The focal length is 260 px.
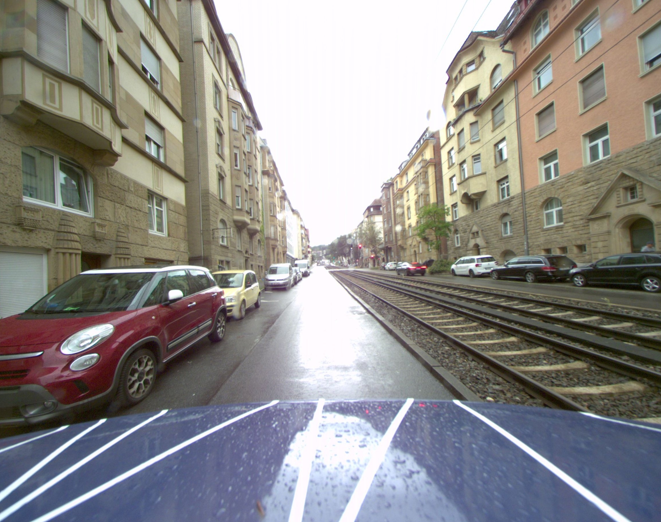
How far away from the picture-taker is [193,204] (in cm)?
1622

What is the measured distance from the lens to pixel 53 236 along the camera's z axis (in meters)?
6.49

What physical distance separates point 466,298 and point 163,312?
11578 millimetres

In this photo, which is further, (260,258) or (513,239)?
(260,258)

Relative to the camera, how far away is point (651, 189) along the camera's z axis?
43.6ft

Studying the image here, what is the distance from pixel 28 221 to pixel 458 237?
3487 cm

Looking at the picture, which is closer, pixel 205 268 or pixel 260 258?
pixel 205 268

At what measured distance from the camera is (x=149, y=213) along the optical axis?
10.8 meters

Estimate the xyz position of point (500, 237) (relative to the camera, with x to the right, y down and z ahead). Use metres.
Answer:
(15.18, -2.04, 24.15)

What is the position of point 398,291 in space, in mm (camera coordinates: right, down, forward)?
(3537, 1637, 13849)

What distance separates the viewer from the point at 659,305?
8.31 metres

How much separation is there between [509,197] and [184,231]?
82.8 ft

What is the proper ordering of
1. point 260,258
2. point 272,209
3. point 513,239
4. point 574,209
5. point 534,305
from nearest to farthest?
point 534,305
point 574,209
point 513,239
point 260,258
point 272,209

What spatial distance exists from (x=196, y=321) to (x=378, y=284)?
54.9 ft

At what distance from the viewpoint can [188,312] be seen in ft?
14.0

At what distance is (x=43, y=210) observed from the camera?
6.46 m

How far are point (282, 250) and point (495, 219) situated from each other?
1240 inches

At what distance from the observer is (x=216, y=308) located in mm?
5359

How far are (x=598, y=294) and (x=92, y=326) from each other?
615 inches

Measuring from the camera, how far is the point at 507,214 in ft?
77.7

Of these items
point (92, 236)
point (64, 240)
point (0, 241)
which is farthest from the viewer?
point (92, 236)

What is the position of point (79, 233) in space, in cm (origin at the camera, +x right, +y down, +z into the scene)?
(-716, -77, 721)

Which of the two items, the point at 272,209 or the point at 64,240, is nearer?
the point at 64,240
